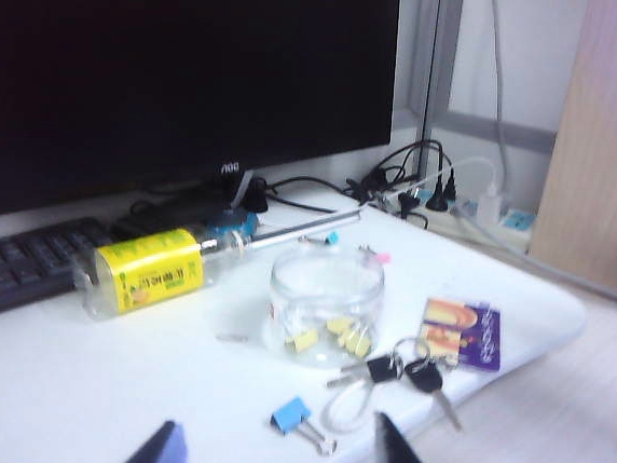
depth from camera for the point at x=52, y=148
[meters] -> It's about 0.483 meters away.
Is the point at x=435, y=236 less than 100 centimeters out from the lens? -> yes
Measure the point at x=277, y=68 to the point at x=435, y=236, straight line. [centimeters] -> My estimate is 29.3 centimeters.
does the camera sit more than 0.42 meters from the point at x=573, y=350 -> yes
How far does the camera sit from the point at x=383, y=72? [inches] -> Approximately 27.2 inches.
